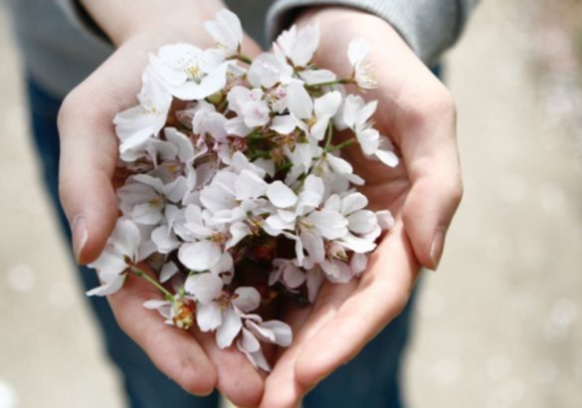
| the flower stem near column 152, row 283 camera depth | 426 mm |
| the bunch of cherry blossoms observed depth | 419 mm |
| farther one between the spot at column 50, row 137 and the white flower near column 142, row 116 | the spot at column 50, row 137 |
